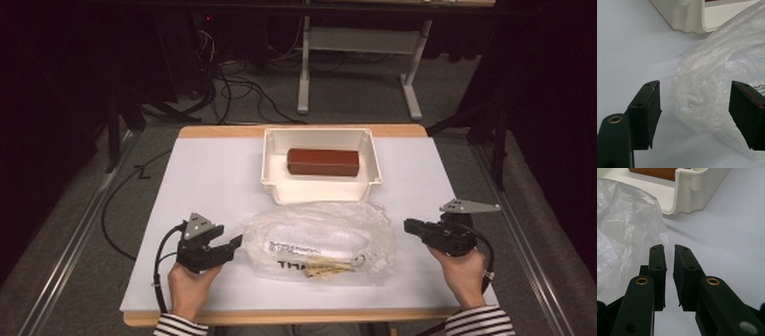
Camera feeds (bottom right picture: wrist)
Say which is nearer to the lens: the tray at (689, 192) or the spot at (646, 181).
the tray at (689, 192)
what depth is the spot at (658, 251) at
Use cm.
roughly 9.7 centimetres
Answer this for the image: the spot at (703, 204) closer to the camera than the spot at (693, 285)? Reply YES or NO.
NO
Give the depth of the spot at (661, 284) relative to the camera. Use cm.
roughly 7.9 centimetres
What is the direct line distance between the tray at (689, 192) and the spot at (658, 251)? Use cm.
roughly 14.3 centimetres
